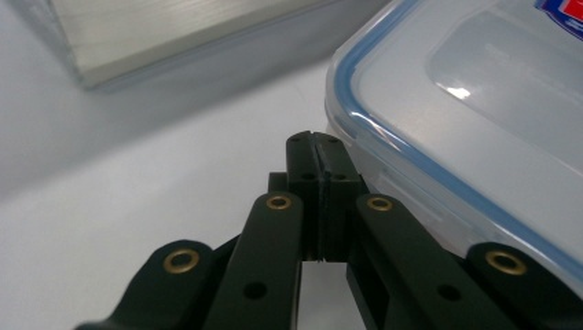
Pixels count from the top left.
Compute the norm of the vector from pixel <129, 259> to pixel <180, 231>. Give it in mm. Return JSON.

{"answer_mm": 22}

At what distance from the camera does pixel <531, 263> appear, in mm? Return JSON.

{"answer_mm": 61}

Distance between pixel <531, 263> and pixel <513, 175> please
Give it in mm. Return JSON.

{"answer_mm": 108}

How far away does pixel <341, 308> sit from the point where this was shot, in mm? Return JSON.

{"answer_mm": 121}

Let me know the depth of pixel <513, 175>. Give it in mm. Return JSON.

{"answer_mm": 148}

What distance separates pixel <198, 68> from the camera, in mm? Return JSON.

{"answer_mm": 169}

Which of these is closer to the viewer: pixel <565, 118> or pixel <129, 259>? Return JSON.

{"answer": "pixel <129, 259>"}

